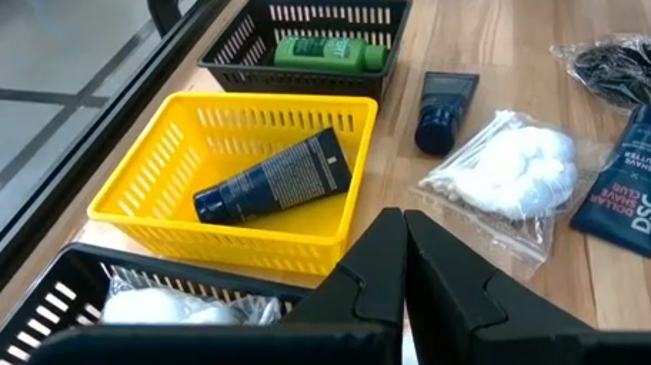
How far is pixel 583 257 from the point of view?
0.854ft

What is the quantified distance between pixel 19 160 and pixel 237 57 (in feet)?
5.755

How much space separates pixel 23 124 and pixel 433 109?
2.097 meters

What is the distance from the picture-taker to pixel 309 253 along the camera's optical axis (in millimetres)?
246

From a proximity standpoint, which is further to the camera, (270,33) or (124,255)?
(270,33)

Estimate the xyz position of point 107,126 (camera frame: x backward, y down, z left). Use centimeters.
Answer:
(-40.2, -4.8, 18.3)

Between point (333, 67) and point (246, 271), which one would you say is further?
point (333, 67)

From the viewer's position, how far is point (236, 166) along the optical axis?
0.356 m

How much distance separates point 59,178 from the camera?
0.362m

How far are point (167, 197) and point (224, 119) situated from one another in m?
0.068

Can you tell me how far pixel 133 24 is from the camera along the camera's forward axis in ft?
7.859

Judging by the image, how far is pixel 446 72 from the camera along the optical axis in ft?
1.285

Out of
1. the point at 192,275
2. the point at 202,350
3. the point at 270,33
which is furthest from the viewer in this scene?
the point at 270,33

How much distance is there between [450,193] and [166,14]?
405 millimetres

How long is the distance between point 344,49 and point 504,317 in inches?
14.19

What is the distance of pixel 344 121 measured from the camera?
1.025 feet

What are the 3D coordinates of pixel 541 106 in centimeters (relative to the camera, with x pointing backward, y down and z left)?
(-34.7, -6.0, -16.9)

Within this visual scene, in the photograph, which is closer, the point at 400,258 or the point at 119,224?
the point at 400,258

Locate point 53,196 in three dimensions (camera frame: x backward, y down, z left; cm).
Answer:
(-35.6, 0.9, 20.0)

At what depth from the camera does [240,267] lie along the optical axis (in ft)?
0.939

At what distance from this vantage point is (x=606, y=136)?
1.035 feet

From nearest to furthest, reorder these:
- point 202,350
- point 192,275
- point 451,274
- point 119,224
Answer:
point 202,350
point 451,274
point 192,275
point 119,224

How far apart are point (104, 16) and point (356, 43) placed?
2.567 m
